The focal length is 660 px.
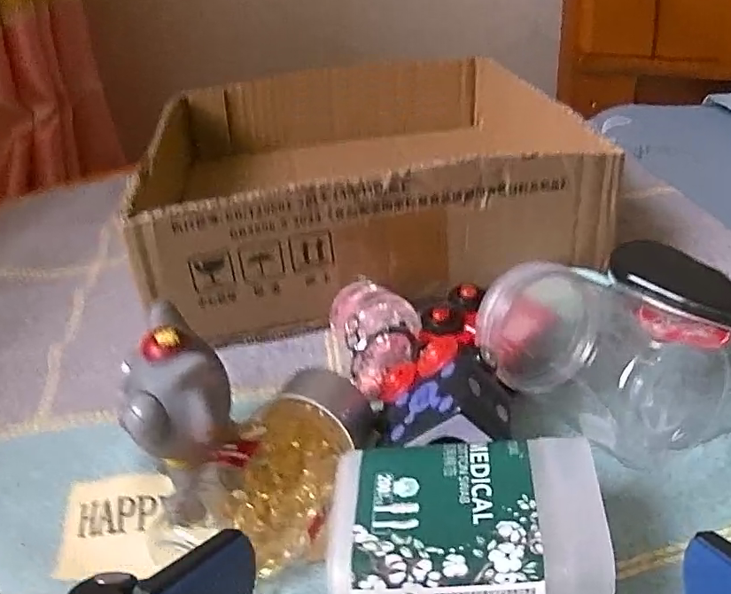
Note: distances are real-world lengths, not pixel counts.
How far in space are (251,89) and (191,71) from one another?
56.1 cm

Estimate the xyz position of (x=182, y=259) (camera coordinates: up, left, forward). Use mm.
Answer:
(19, 85, 301)

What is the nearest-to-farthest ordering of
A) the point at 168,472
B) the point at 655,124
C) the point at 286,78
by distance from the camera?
the point at 168,472 < the point at 286,78 < the point at 655,124

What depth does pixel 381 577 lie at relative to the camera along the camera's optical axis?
173mm

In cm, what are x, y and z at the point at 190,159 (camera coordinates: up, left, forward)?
(11.0, 14.0, 50.5)

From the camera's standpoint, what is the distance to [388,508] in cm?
19.1

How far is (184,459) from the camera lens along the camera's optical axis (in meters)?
0.226

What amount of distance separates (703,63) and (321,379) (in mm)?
909

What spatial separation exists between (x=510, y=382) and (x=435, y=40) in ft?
2.917

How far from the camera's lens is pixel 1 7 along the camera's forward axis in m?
0.595

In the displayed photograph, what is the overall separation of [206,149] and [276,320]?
244 mm

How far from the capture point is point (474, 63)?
525 mm

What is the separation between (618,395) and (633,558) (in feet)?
0.230

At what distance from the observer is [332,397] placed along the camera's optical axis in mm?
242

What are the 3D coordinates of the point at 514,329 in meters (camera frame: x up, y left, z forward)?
(-0.013, -0.060, 0.262)

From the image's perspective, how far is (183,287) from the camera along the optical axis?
30.9cm

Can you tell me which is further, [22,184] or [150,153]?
[22,184]

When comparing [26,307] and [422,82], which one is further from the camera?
[422,82]

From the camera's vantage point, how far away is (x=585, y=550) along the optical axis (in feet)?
0.547

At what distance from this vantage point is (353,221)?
31.0cm

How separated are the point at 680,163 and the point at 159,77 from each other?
779 mm

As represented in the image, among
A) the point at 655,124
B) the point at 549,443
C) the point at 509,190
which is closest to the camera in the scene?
the point at 549,443
